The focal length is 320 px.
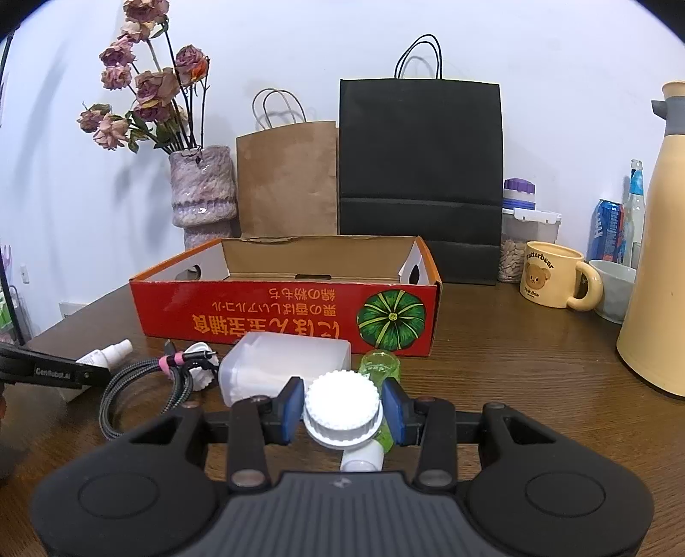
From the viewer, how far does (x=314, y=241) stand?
489 millimetres

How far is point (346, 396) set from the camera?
0.450ft

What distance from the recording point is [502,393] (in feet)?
0.757

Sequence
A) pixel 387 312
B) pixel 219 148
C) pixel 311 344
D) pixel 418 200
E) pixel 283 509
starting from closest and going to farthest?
pixel 283 509, pixel 311 344, pixel 387 312, pixel 418 200, pixel 219 148

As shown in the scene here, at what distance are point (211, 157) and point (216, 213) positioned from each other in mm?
107

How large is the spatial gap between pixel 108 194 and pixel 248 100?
509 millimetres

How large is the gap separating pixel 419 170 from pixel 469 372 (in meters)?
0.319

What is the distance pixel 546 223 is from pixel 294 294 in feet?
1.340

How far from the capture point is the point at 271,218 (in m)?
0.556

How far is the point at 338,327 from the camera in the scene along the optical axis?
0.285m

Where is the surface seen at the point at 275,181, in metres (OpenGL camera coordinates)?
(-0.123, 0.230, -0.533)

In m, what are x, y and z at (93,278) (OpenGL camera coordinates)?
(-0.832, 0.103, -0.814)

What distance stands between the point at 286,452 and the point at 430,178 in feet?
1.370

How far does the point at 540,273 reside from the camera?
382 mm

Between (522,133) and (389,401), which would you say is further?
(522,133)

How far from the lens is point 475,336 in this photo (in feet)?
1.048

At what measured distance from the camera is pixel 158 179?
0.642m

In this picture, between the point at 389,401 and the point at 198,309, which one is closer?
the point at 389,401

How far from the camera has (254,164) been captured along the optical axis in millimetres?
542

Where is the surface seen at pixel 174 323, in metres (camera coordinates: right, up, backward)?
(-0.185, -0.015, -0.314)

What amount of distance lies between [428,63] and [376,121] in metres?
0.206

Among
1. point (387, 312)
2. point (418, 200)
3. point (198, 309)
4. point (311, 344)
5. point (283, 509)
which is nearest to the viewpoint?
point (283, 509)

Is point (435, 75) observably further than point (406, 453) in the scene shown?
Yes
